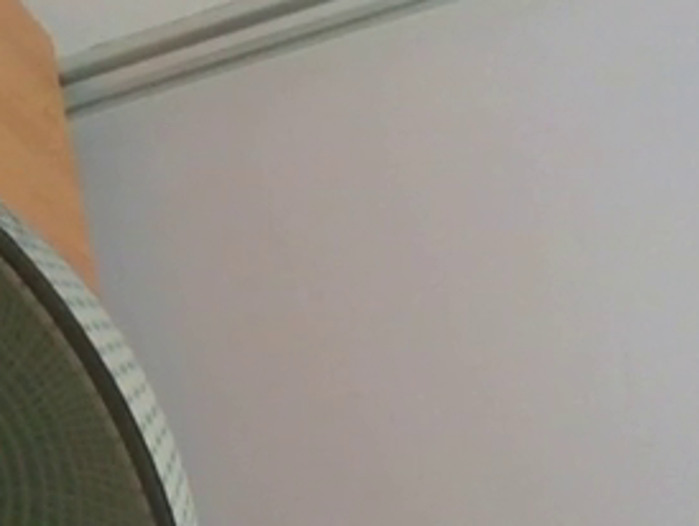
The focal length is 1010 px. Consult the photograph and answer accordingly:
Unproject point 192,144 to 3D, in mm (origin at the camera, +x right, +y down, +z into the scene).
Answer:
(-96, -72, 609)

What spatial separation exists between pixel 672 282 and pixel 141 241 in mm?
295

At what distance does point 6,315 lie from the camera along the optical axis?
0.117 m

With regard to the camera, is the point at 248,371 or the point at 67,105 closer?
the point at 248,371

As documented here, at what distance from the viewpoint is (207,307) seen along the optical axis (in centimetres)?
58.2

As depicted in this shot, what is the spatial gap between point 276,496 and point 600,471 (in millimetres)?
169

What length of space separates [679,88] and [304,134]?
0.678 feet

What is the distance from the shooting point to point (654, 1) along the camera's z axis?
1.978ft

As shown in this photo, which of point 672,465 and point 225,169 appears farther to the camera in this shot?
point 225,169

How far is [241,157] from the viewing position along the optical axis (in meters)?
0.604

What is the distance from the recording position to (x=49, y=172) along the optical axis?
0.505 meters

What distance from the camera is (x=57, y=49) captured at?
59.5 centimetres

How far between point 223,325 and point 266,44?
0.171 meters

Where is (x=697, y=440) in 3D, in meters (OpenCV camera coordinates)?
(0.174, 0.091, 0.542)

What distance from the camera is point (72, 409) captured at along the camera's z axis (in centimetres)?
12.0

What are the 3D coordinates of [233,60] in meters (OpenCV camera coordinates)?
(-0.072, -0.123, 0.612)

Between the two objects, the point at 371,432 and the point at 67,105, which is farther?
the point at 67,105

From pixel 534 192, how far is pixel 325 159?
11.9cm

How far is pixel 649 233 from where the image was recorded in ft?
1.872

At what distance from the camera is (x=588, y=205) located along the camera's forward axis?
57.7 cm

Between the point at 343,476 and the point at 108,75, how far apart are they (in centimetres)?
27.7
